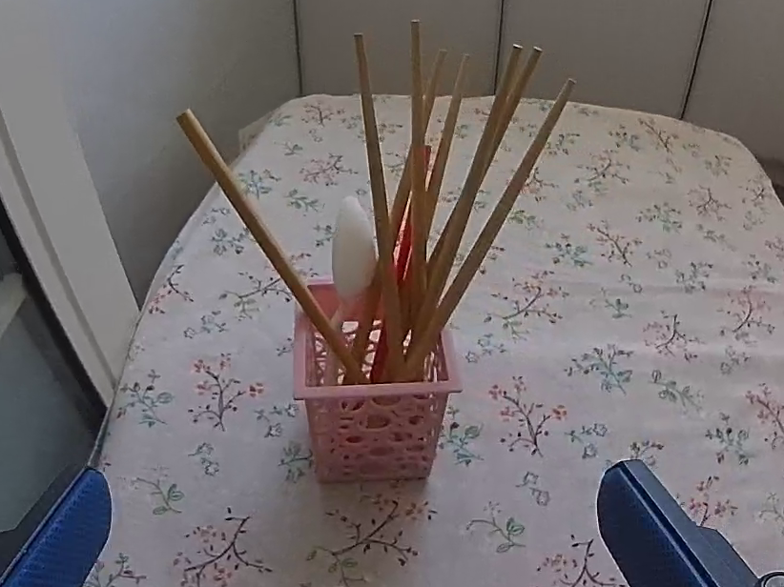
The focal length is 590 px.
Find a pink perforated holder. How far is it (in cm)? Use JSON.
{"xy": [377, 431], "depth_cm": 29.6}
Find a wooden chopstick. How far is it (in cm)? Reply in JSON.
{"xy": [191, 126], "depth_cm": 25.9}
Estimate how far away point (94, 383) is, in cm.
35.6
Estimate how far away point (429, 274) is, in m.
0.295
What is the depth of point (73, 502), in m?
0.090
